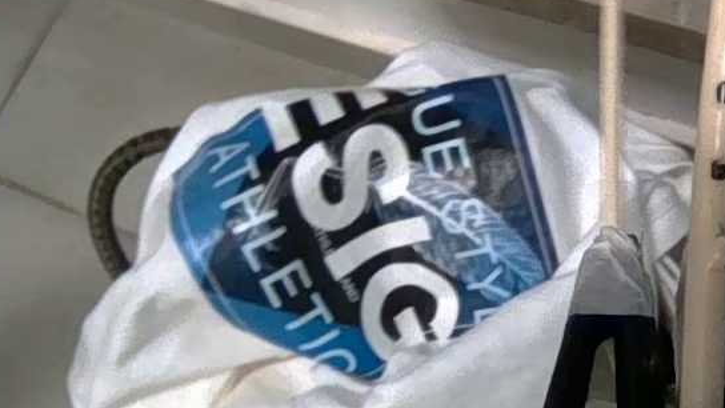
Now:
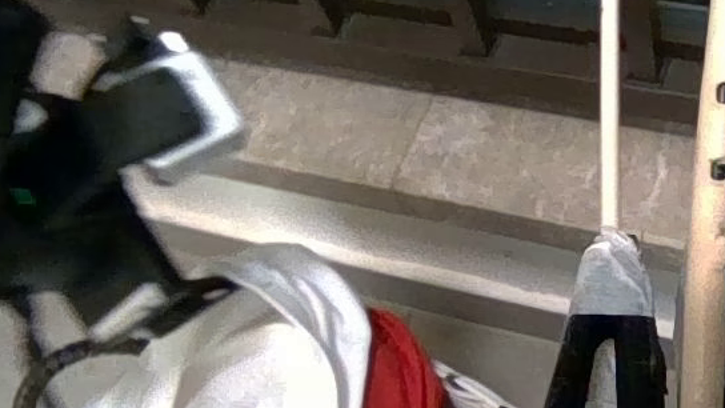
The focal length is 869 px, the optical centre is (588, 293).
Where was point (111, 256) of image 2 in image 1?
moved
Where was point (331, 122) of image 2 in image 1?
out of view
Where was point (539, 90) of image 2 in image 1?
out of view
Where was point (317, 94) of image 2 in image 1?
out of view
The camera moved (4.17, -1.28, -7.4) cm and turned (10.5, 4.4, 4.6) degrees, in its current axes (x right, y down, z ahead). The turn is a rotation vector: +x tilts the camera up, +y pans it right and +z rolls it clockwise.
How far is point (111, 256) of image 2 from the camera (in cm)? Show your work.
In image 1: it moved, so can't triangulate
Depth by eye ≈ 37.3 cm
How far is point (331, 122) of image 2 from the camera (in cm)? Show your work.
In image 1: out of view, so can't triangulate
Depth by eye ≈ 69.7 cm
